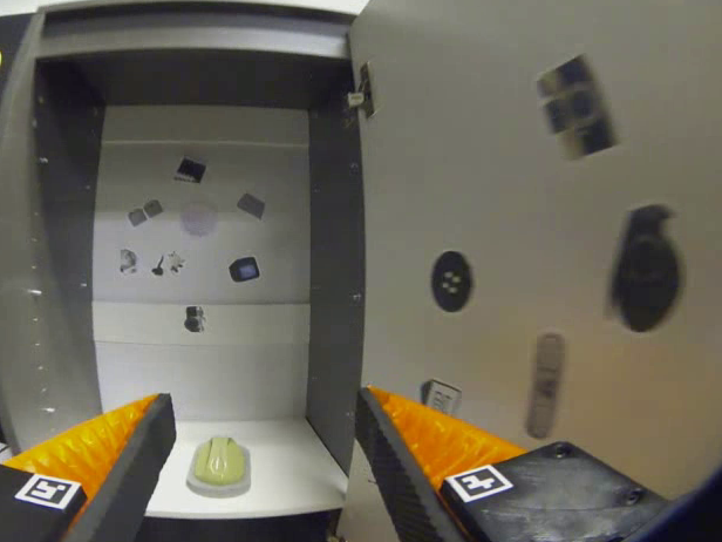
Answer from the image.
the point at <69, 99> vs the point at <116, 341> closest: The point at <69, 99>.
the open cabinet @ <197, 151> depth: 54.7 cm.
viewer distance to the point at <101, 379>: 48.4 cm.
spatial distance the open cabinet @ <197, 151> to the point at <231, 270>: 22.9 cm.
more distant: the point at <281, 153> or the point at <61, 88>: The point at <281, 153>.
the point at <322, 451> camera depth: 50.1 cm.
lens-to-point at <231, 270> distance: 56.9 cm.
